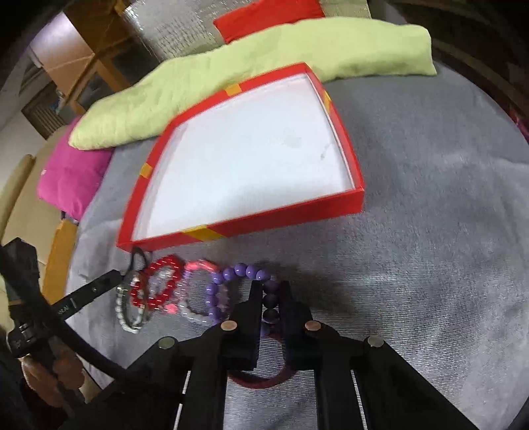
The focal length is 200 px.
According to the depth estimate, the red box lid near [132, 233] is 22.1 cm from the camera.
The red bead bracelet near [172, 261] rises 1.6 cm from the tabletop.
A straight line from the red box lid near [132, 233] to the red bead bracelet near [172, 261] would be 10.3 cm long.
